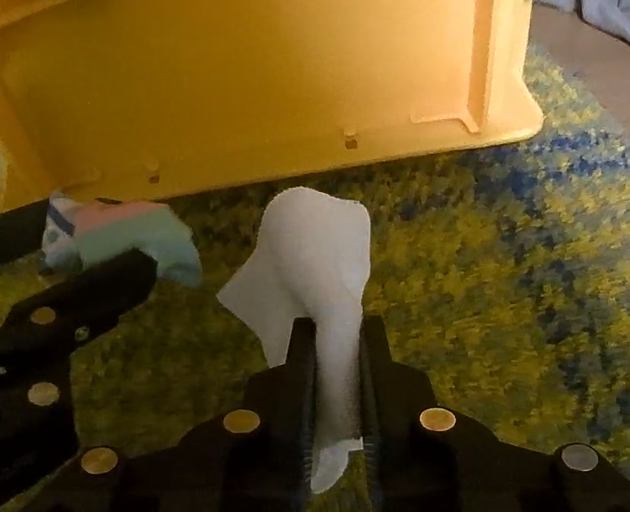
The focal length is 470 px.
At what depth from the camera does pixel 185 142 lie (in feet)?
0.667

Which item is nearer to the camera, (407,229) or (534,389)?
(534,389)

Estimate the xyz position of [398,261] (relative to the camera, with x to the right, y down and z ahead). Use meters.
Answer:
(0.033, 0.002, 0.182)

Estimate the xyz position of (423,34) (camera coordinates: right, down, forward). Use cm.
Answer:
(4.4, -8.9, 17.0)

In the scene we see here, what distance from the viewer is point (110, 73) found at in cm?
16.7

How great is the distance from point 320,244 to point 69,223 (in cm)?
8.1

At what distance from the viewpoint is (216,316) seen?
17.6 centimetres

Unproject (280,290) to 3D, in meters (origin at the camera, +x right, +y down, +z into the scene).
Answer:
(-0.010, 0.010, 0.134)

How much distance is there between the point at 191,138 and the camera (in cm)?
20.3

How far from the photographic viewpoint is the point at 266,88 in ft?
0.607

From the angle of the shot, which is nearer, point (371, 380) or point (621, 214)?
point (371, 380)

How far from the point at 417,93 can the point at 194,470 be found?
0.590 ft

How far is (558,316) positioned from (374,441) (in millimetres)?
112

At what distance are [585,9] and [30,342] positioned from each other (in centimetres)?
41.5

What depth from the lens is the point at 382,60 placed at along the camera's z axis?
0.180 meters

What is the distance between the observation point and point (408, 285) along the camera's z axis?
0.175 metres

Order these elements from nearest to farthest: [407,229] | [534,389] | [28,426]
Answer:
[28,426] < [534,389] < [407,229]

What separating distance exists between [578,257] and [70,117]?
0.226 metres

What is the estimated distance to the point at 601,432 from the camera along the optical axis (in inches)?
4.99

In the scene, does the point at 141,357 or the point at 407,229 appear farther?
the point at 407,229

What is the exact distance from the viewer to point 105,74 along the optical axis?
0.549 feet

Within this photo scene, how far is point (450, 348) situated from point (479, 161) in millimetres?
97

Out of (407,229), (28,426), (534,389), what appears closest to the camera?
(28,426)
